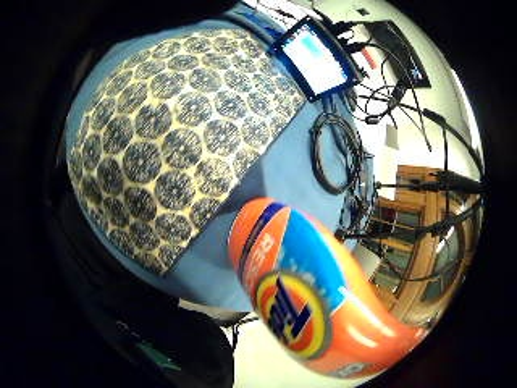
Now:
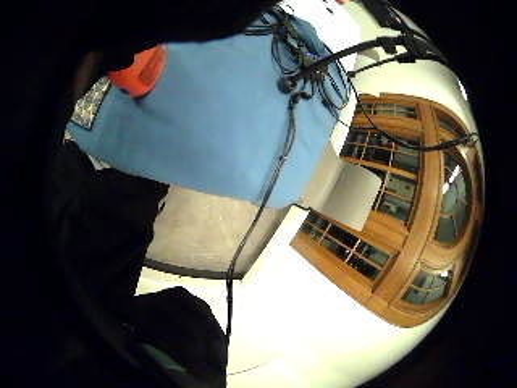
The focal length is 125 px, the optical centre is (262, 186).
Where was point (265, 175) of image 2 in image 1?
hidden
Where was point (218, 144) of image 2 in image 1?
hidden
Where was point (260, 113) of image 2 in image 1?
hidden
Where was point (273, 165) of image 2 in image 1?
hidden
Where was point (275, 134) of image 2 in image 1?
hidden
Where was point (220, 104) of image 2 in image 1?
hidden
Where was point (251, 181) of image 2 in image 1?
hidden
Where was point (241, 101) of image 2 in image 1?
hidden
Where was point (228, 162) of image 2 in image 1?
hidden
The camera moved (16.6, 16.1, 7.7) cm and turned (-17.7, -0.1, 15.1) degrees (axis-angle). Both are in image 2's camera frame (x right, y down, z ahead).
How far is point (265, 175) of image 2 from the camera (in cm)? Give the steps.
Same point in image 1: hidden, so can't triangulate
Depth by eye ≈ 24.6 cm
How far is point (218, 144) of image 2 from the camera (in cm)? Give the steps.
Same point in image 1: hidden, so can't triangulate
Depth by eye ≈ 18.3 cm
